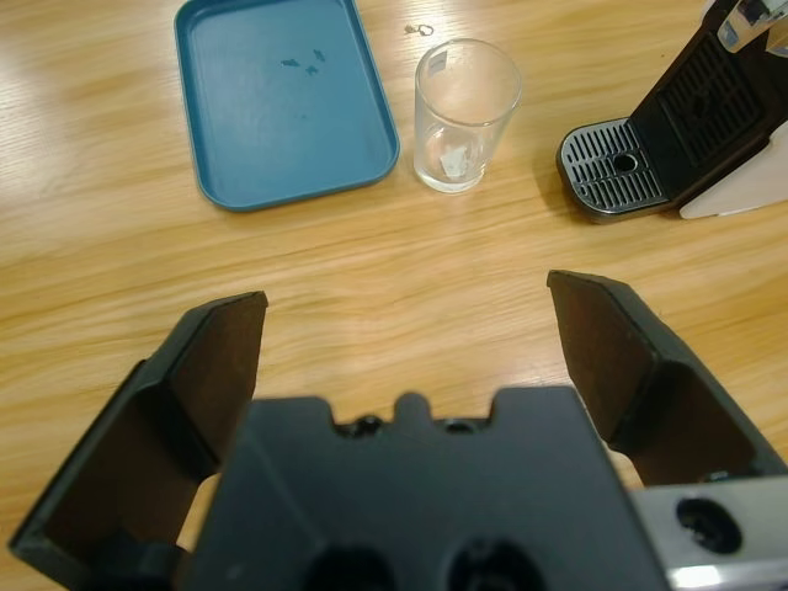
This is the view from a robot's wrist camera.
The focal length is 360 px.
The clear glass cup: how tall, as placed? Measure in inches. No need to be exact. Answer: around 3 in
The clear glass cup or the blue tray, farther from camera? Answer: the blue tray
